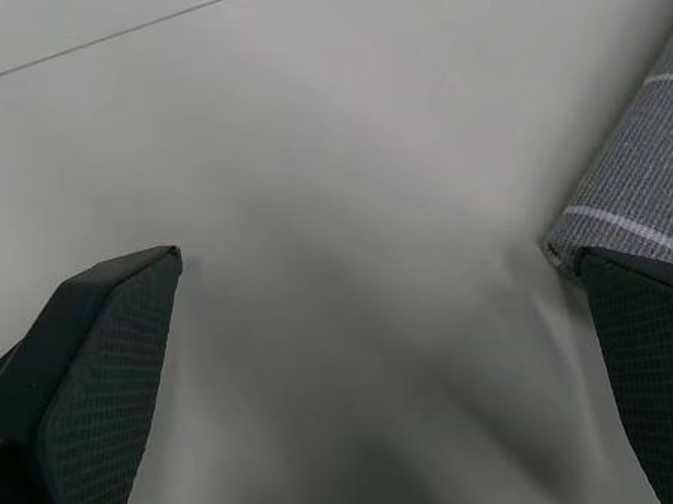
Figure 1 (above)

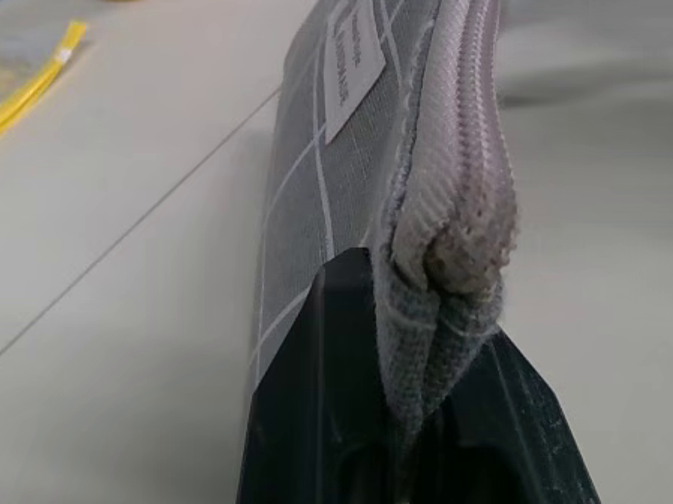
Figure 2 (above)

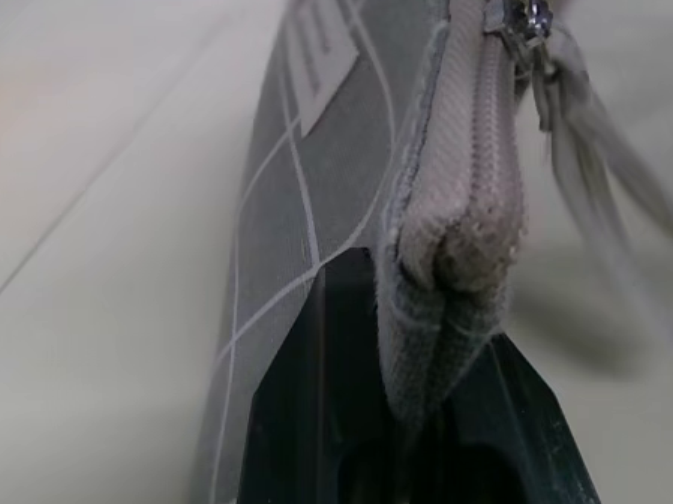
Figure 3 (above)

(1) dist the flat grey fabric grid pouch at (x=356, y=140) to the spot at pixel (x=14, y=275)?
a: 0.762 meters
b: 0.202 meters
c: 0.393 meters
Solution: b
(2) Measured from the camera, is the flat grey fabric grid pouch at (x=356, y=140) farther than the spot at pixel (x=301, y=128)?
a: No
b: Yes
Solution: a
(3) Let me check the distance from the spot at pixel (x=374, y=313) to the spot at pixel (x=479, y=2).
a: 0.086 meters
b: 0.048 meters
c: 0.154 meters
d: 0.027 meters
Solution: b
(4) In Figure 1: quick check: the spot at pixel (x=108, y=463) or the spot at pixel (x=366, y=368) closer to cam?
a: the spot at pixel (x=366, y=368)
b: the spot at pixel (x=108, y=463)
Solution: b
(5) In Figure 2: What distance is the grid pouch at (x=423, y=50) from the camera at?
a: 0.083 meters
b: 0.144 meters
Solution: a
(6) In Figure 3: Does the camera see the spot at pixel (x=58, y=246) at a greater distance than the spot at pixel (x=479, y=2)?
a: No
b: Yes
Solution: b
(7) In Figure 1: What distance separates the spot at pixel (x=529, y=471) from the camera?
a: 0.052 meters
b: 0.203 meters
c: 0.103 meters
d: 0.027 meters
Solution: c
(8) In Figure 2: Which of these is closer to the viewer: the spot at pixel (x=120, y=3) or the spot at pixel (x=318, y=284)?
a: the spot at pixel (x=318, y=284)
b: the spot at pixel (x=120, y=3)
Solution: a
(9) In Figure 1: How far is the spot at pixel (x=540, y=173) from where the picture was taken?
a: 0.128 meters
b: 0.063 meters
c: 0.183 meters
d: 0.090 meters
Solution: a
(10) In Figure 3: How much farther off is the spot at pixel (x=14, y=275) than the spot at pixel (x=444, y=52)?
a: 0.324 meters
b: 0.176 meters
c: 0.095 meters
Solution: b
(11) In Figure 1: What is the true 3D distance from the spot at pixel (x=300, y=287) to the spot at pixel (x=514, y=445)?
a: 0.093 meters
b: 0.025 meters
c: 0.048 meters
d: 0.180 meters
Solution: c
